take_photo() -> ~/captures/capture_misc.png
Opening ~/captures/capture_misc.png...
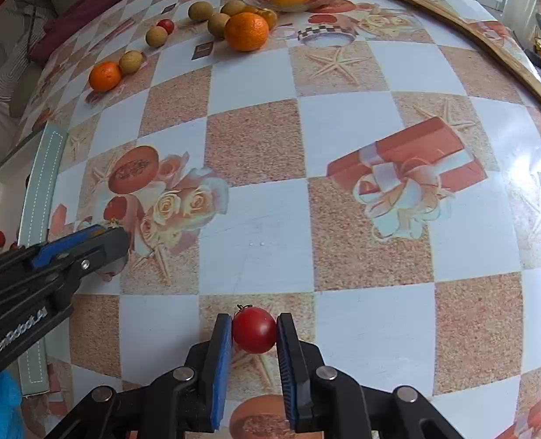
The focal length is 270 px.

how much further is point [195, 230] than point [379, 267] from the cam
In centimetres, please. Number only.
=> 3.0
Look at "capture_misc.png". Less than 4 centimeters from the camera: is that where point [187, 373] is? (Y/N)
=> N
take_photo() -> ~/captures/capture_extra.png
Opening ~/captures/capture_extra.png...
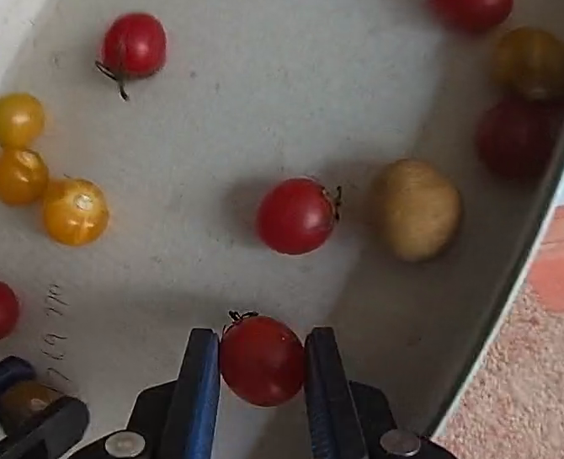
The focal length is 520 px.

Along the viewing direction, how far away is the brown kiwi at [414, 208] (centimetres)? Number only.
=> 11.7
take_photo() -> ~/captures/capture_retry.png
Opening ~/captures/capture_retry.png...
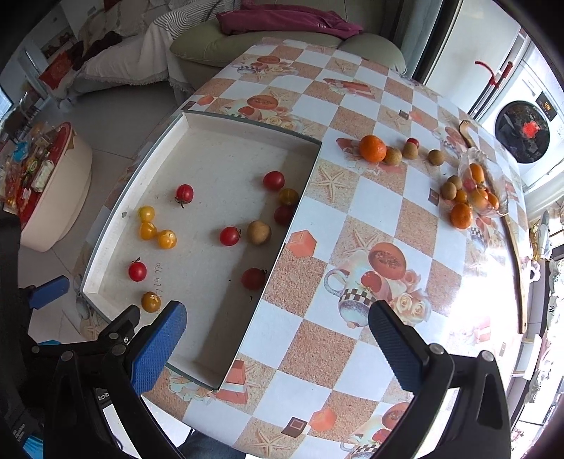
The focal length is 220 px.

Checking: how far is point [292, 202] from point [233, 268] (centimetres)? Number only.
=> 9.3
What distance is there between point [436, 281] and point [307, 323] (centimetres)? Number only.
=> 17.9
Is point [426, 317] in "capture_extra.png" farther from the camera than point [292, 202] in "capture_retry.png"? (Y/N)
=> N
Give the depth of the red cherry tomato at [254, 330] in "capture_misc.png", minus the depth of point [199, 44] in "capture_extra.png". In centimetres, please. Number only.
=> -5.5
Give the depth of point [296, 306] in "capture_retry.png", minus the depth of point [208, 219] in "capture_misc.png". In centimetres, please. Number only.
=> 5.7
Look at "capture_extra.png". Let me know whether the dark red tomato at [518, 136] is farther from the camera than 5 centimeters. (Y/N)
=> Y
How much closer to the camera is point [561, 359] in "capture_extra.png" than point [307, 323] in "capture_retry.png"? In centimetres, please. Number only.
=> 8.8
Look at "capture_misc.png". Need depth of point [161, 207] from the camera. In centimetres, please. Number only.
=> 17.3
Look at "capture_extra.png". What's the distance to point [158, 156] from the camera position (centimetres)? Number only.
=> 16.3
